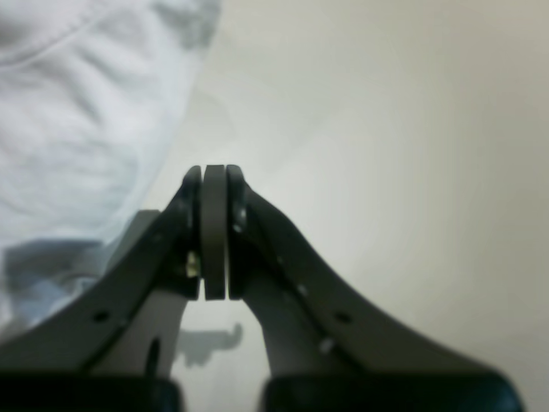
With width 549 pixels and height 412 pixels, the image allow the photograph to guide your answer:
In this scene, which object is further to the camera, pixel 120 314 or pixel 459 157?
pixel 459 157

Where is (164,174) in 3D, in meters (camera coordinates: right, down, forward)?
(-0.073, -0.021, 0.202)

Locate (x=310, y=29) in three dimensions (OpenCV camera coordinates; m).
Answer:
(0.027, -0.140, 0.254)

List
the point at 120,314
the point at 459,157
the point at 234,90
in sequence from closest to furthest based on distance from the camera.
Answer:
the point at 120,314, the point at 234,90, the point at 459,157

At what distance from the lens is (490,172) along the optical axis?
1.057 ft

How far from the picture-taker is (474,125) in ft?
1.045

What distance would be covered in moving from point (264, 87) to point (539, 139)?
30.2 cm

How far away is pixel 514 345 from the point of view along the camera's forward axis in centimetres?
31.5

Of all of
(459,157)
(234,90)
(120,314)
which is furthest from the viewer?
(459,157)

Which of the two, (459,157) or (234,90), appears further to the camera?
(459,157)

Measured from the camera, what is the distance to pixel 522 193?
1.100 feet

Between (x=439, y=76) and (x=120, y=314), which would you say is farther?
(x=439, y=76)

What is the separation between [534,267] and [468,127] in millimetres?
153

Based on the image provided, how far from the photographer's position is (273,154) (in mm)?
234

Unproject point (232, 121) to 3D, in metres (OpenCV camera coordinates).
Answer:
(-0.031, -0.060, 0.222)

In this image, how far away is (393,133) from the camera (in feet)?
0.920

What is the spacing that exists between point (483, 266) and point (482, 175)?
0.279 ft

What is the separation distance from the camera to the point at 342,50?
0.264 metres

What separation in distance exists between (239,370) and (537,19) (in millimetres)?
460

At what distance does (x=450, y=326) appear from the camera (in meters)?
0.286

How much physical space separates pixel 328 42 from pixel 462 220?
197 mm

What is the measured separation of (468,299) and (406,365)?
0.292m

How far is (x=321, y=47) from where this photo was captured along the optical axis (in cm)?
25.7
